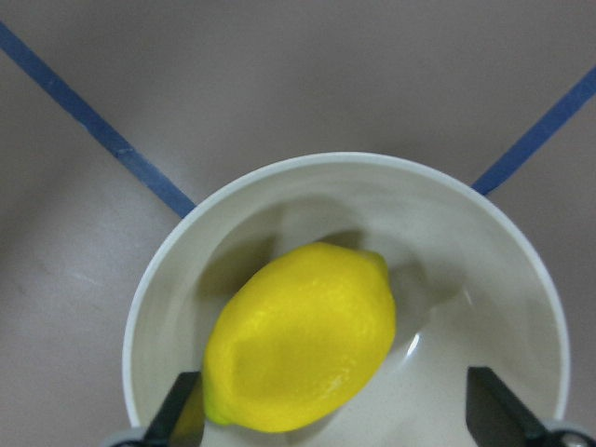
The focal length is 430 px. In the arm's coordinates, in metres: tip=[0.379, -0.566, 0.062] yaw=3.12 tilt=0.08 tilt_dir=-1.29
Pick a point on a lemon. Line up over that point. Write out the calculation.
Lemon: at (300, 339)
Spot straight below the gripper: (331, 373)
Offset right in the picture ≈ -0.011 m
Offset up in the picture ≈ 0.014 m
Picture right, in the arm's axes = (cos(yaw), sin(yaw)) = (cos(3.12), sin(3.12)) = (-1.000, 0.022)
Picture up, in the arm's axes = (-sin(yaw), cos(yaw)) = (-0.022, -1.000)
Move = offset right × picture right + offset up × picture up = -0.011 × (-1.000, 0.022) + 0.014 × (-0.022, -1.000) = (0.011, -0.014) m
Target = tip + move = (0.379, -0.566) + (0.011, -0.014) = (0.390, -0.580) m
Distance to move = √(0.011² + (-0.014)²) = 0.018 m
Lined up to begin with (within 0.02 m)? 0.018 < 0.02, so yes
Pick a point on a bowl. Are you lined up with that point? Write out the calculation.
Bowl: at (447, 237)
Spot straight below the gripper: (331, 373)
Offset right in the picture ≈ 0.050 m
Offset up in the picture ≈ 0.050 m
Picture right, in the arm's axes = (cos(yaw), sin(yaw)) = (cos(3.12), sin(3.12)) = (-1.000, 0.022)
Picture up, in the arm's axes = (-sin(yaw), cos(yaw)) = (-0.022, -1.000)
Move = offset right × picture right + offset up × picture up = 0.050 × (-1.000, 0.022) + 0.050 × (-0.022, -1.000) = (-0.051, -0.049) m
Target = tip + move = (0.379, -0.566) + (-0.051, -0.049) = (0.328, -0.615) m
Distance to move = √((-0.051)² + (-0.049)²) = 0.071 m
Lined up (within 0.02 m)? 0.071 ≥ 0.02, so no
